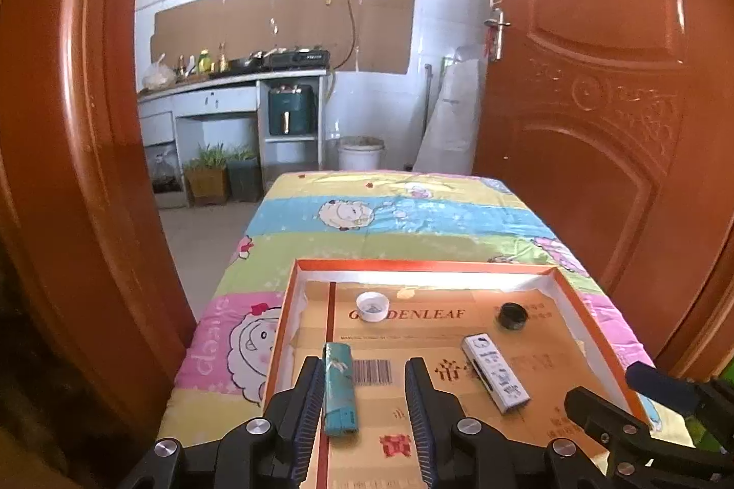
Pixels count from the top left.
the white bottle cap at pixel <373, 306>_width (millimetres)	31
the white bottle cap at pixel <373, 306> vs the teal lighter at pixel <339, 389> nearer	teal lighter
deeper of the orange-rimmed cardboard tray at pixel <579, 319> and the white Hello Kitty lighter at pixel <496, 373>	orange-rimmed cardboard tray
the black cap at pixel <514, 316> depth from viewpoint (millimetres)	290
